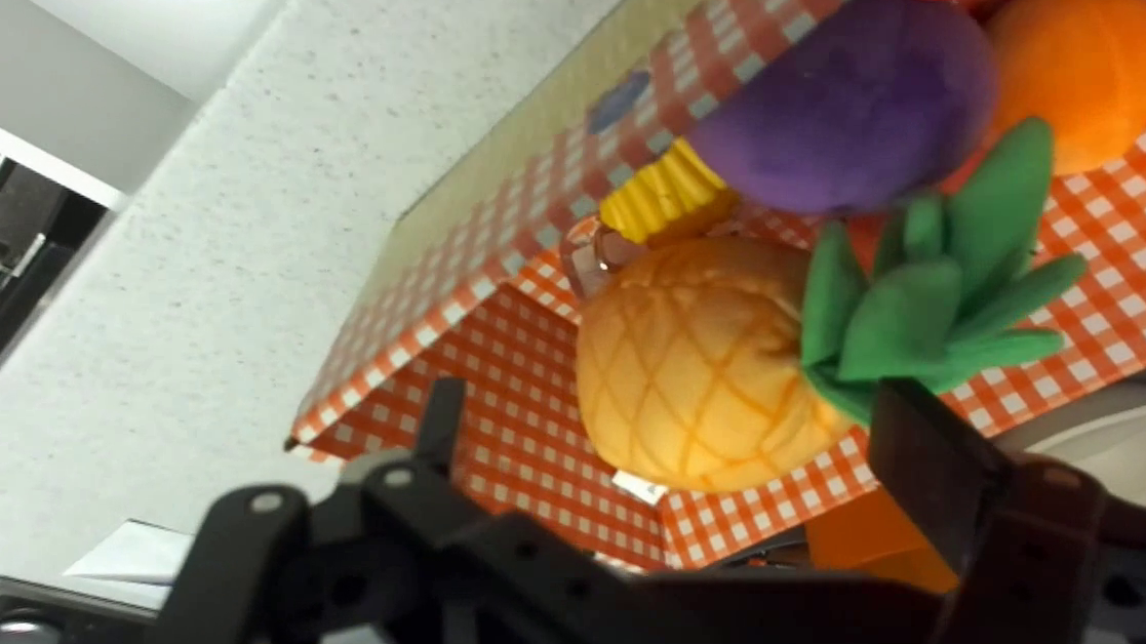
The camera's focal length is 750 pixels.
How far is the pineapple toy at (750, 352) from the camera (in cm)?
21.1
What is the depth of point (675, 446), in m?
0.218
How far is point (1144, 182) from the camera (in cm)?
23.5
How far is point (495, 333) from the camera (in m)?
0.300
